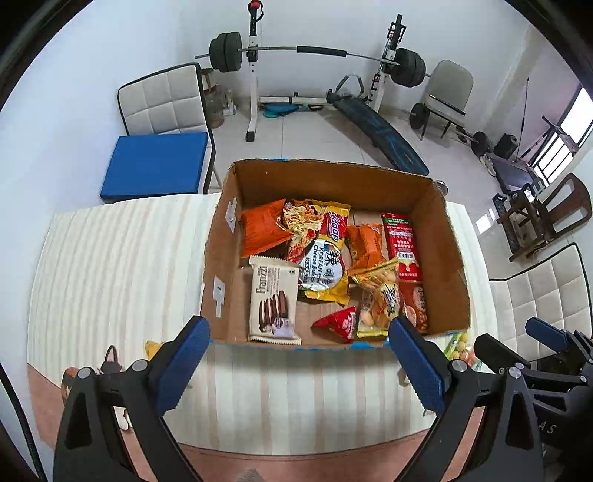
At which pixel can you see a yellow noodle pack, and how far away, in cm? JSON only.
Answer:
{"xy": [325, 255], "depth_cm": 31.9}

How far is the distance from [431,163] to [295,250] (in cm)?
183.6

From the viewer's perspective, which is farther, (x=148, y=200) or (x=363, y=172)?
(x=148, y=200)

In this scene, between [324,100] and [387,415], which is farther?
[324,100]

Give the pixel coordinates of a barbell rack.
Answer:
(316,50)

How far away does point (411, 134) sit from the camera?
5.663 feet

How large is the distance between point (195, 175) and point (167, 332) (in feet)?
2.032

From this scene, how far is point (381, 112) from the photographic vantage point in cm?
181.6

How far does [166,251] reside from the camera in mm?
363

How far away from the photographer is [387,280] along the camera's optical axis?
30.1 centimetres

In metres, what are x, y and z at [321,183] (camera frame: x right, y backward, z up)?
(0.040, -0.346, 0.108)

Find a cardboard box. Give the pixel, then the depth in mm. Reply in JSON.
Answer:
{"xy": [450, 255], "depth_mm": 273}

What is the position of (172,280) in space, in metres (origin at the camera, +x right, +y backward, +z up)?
(-0.208, -0.342, -0.048)

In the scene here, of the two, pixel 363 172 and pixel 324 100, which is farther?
pixel 324 100

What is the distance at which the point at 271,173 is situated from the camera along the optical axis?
1.076ft

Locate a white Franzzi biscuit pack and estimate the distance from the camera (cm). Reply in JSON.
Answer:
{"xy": [274, 298], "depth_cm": 28.6}

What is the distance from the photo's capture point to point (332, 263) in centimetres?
31.8

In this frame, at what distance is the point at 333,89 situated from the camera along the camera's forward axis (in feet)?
5.141

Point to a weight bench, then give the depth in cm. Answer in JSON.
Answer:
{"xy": [377, 130], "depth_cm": 138.5}

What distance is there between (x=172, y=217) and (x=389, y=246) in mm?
402

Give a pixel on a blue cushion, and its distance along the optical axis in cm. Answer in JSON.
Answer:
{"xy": [155, 161], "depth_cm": 71.5}

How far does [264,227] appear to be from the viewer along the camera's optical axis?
0.326 m

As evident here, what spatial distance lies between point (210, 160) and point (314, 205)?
28.49 inches
